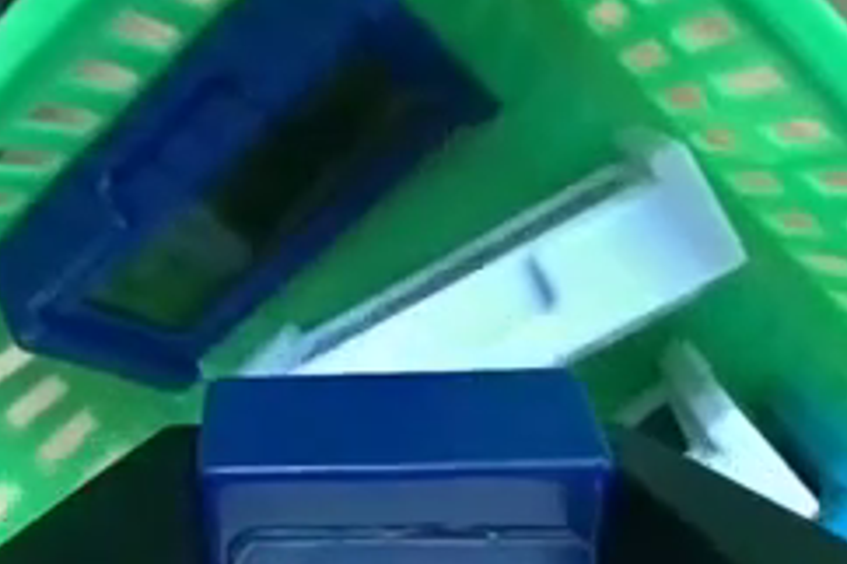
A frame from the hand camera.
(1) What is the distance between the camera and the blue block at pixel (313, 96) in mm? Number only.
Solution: 136
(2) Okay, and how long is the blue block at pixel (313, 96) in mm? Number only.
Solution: 61
